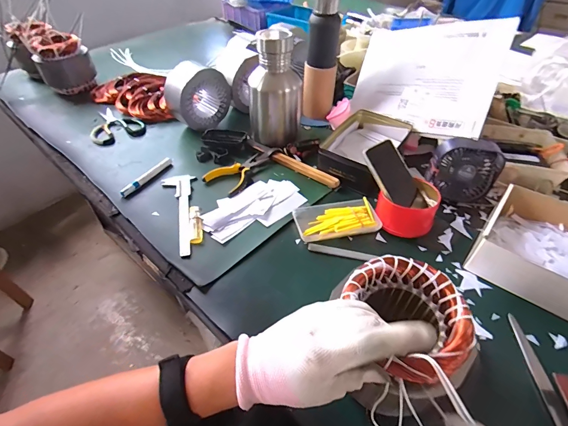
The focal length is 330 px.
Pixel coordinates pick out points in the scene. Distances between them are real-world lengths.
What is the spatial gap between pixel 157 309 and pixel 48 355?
412 millimetres

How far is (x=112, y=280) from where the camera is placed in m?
1.398

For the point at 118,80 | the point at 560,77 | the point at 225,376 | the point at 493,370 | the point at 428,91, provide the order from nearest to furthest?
the point at 225,376 < the point at 493,370 < the point at 428,91 < the point at 560,77 < the point at 118,80

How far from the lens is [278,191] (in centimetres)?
67.6

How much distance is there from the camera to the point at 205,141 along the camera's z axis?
79.5 cm

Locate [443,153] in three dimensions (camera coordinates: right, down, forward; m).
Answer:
(0.297, -0.110, 0.622)

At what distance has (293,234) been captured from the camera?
1.966ft

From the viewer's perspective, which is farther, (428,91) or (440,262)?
(428,91)

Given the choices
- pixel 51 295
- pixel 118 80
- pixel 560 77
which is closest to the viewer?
pixel 560 77

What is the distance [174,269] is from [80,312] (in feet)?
3.465

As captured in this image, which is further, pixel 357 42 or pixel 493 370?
pixel 357 42

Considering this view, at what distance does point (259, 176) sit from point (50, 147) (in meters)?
0.543

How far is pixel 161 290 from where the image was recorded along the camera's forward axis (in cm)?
138.0

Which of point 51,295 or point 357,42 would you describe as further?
point 51,295

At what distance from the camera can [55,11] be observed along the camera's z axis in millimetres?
1190

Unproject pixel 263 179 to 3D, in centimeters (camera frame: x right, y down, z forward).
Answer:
(-4.5, -7.2, 71.7)

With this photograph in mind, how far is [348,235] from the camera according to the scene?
59.6 centimetres

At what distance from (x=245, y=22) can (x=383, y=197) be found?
1305 millimetres

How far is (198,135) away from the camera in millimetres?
856

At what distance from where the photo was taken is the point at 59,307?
51.34 inches

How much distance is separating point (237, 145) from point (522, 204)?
1.931ft

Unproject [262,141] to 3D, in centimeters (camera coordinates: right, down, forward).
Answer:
(-5.3, -17.3, 80.3)

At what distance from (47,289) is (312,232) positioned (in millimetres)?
1346
